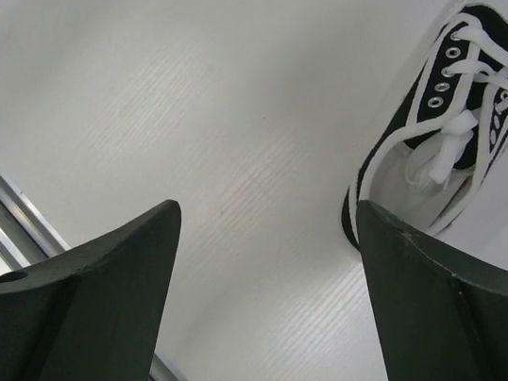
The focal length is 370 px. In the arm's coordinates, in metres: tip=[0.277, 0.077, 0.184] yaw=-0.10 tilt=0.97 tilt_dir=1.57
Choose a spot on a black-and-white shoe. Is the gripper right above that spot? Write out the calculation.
Black-and-white shoe: at (487, 59)
Spot straight below the gripper: (297, 201)
Gap right in the image ≈ 0.130 m
Gap up in the image ≈ 0.094 m
Image right, in the arm's axes = (cos(yaw), sin(yaw)) = (cos(-0.10), sin(-0.10)) = (0.995, -0.100)
Image up, in the arm's axes = (-sin(yaw), cos(yaw)) = (0.100, 0.995)
Move = gap right · image right + gap up · image up = 0.130 · (0.995, -0.100) + 0.094 · (0.100, 0.995) = (0.139, 0.081) m
New position = tip + move = (0.277, 0.077) + (0.139, 0.081) = (0.416, 0.158) m
Length of the move = √(0.139² + 0.081²) = 0.161 m
Lined up (within 0.02 m)? 0.161 ≥ 0.02, so no
